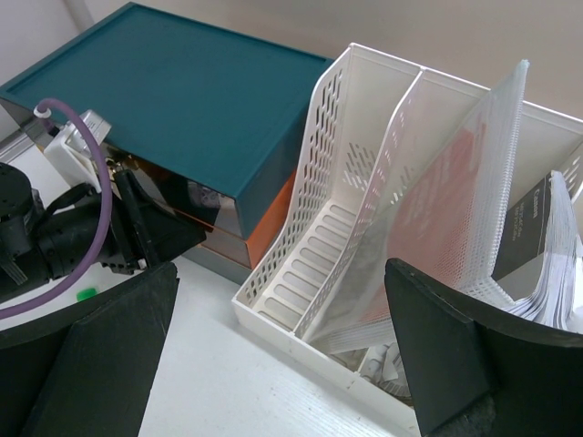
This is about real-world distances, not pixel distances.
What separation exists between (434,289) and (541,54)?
409 mm

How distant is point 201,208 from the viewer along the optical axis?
36.8cm

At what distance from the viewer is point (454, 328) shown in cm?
8.5

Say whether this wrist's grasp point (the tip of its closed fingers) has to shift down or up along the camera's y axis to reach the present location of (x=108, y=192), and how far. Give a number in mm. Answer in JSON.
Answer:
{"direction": "up", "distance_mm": 43}

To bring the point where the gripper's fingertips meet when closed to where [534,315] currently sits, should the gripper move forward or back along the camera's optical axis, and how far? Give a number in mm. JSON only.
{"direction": "forward", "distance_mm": 89}

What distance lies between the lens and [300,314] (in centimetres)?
49.2

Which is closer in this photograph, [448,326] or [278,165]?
[448,326]

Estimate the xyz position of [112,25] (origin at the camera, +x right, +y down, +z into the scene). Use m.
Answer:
(-0.242, -0.262, 0.477)

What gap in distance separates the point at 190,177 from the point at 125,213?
0.07 meters

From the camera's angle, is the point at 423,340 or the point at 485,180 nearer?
the point at 423,340

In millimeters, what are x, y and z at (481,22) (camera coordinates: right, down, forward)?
(206, -218, 389)

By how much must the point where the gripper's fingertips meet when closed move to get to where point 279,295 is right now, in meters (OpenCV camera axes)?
(-0.015, 0.085, 0.357)

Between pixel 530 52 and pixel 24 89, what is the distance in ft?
1.85

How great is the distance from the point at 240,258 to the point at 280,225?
0.07 m

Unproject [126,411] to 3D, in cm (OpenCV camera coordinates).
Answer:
(-4.8, 5.5, 10.3)

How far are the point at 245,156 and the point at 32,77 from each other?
0.29 meters

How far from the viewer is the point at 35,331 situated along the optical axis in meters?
0.08

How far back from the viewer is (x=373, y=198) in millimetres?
426

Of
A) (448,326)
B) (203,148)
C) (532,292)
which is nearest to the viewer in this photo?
(448,326)

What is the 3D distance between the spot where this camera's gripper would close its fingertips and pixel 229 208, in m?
0.20

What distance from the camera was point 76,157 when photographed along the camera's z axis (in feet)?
1.01

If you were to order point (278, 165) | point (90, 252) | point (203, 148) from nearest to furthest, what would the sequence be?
1. point (90, 252)
2. point (203, 148)
3. point (278, 165)

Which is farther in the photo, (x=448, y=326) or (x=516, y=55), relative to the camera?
(x=516, y=55)

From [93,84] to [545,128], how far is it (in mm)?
475

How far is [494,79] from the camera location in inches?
16.77

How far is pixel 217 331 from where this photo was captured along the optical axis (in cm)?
48.4

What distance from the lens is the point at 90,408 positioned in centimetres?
8.6
